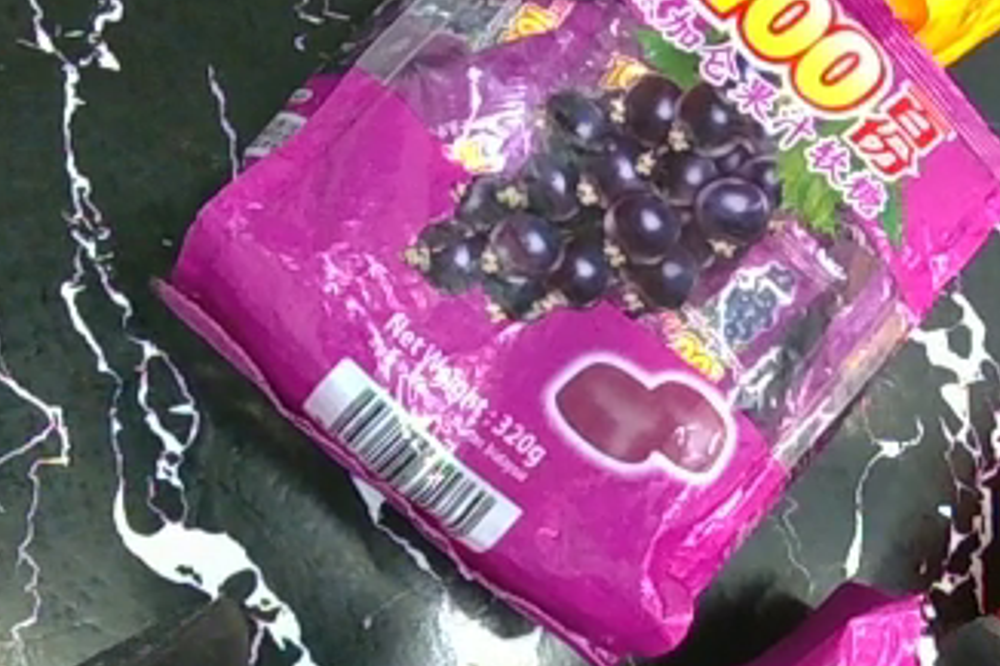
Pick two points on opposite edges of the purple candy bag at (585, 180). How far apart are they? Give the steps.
Actual size ≈ 12.5 cm
Edge pixels: (392, 13), (846, 407)
Apparent size = sqrt((846 - 392)^2 + (407 - 13)^2) = 601 px
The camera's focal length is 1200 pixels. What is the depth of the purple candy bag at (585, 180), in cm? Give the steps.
Depth = focal length * actual size / apparent size = 1200 * 12.5 / 601 = 25.0 cm
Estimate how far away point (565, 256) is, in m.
0.245
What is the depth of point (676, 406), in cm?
24.5
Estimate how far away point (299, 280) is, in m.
0.227
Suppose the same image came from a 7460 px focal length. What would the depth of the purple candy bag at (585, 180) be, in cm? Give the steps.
Depth = focal length * actual size / apparent size = 7460 * 12.5 / 601 = 155.2 cm
